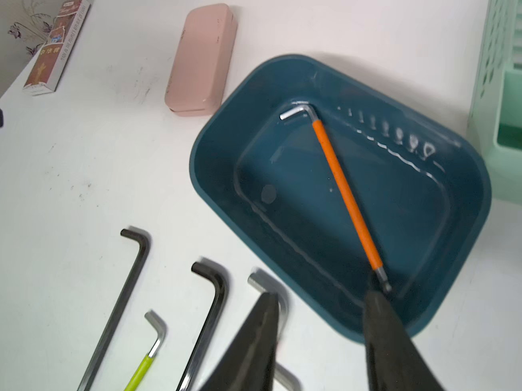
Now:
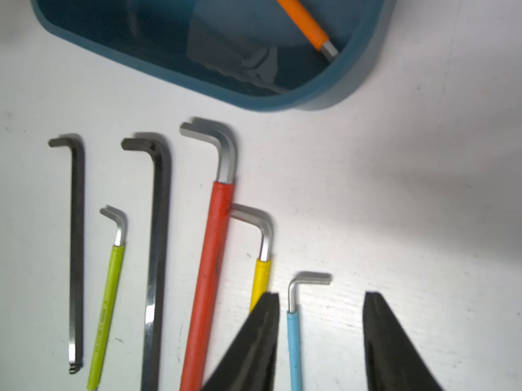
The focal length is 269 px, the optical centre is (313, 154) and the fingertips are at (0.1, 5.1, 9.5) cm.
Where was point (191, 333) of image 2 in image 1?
out of view
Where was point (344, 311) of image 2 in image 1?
out of view
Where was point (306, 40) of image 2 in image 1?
[366, 256]
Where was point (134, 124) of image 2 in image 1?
[205, 250]
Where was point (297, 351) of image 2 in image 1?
out of view
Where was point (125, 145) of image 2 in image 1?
[196, 268]
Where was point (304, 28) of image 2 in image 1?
[366, 247]
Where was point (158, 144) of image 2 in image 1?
[223, 279]
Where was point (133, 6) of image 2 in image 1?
[240, 163]
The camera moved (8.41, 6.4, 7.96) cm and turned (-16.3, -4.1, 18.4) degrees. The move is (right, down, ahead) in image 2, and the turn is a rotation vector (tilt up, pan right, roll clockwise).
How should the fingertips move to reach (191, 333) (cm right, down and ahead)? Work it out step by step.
In image 1: out of view, so can't triangulate
Estimated depth ~ 19.2 cm
Right of the camera ~ -8.8 cm
Down from the camera ~ 11.9 cm
Offset = (right, down, depth) - fingertips = (-8.8, 11.9, 19.2) - (0.1, 5.1, 9.5) = (-8.9, 6.8, 9.7) cm
Between the fingers? no
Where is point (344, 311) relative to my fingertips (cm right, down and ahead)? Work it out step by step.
In image 1: out of view, so can't triangulate
Estimated depth ~ 16.8 cm
Right of the camera ~ 1.9 cm
Down from the camera ~ 9.2 cm
Offset = (right, down, depth) - fingertips = (1.9, 9.2, 16.8) - (0.1, 5.1, 9.5) = (1.8, 4.1, 7.3) cm
Between the fingers? no
